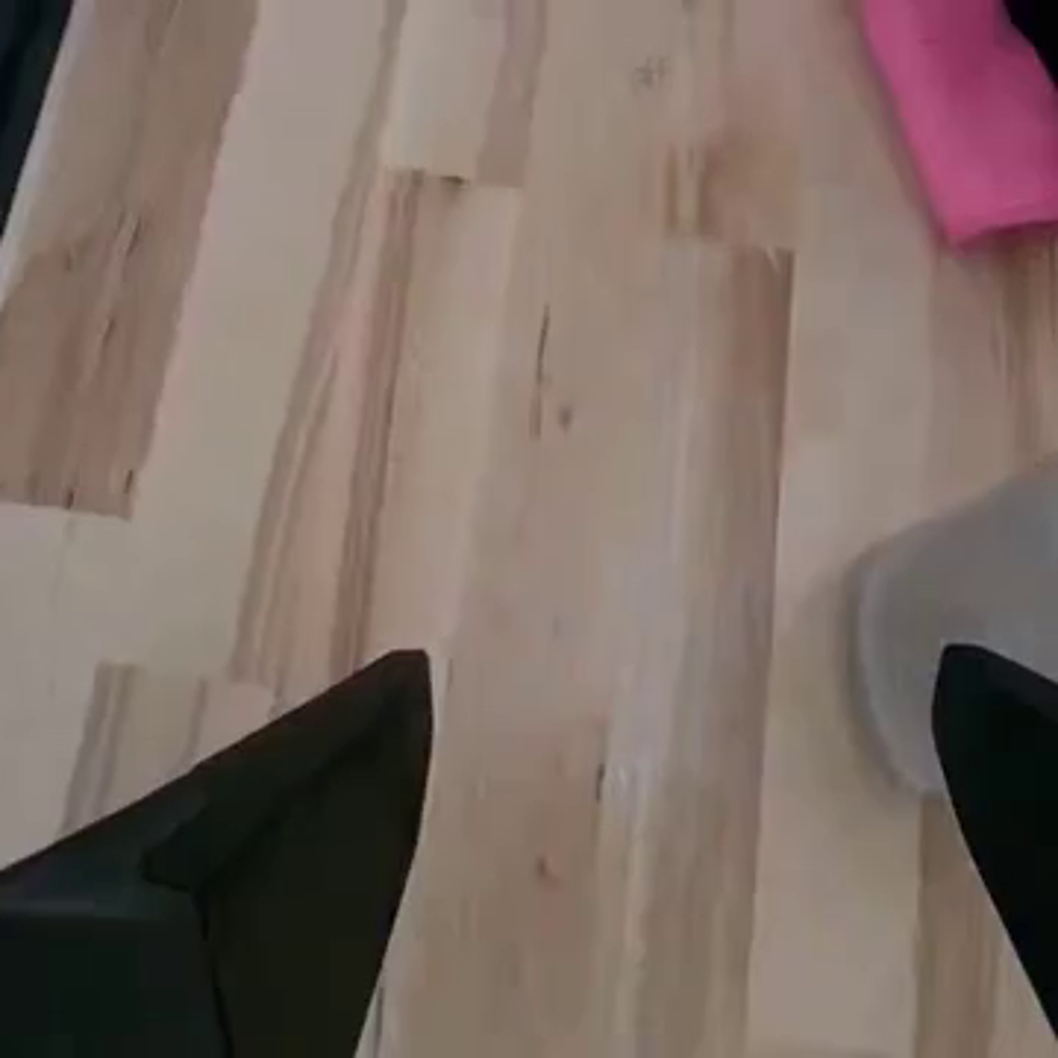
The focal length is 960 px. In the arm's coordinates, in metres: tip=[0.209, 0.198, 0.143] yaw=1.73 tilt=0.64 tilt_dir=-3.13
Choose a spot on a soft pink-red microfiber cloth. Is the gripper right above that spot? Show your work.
Soft pink-red microfiber cloth: pixel (1006, 174)
Going straight down, the gripper lands at: (578, 758)
Gap right in the picture ≈ 0.135 m
Gap up in the picture ≈ 0.184 m
Picture right, in the arm's axes = (cos(yaw), sin(yaw)) = (cos(1.73), sin(1.73)) = (-0.159, 0.987)
Picture up, in the arm's axes = (-sin(yaw), cos(yaw)) = (-0.987, -0.159)
Move = gap right · picture right + gap up · picture up = 0.135 · (-0.159, 0.987) + 0.184 · (-0.987, -0.159) = (-0.203, 0.104) m
Goal = tip + move = (0.209, 0.198) + (-0.203, 0.104) = (0.006, 0.302) m
Length of the move = √((-0.203)² + 0.104²) = 0.228 m
Lined up (within 0.02 m)? 0.228 ≥ 0.02, so no
